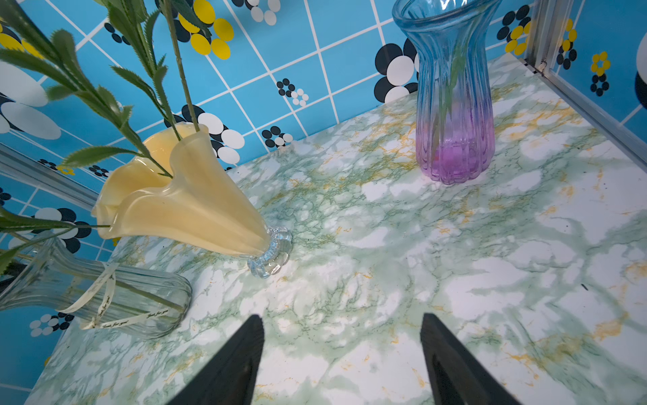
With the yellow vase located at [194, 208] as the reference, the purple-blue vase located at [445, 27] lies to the right in the picture.
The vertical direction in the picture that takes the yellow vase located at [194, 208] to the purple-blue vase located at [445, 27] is up.
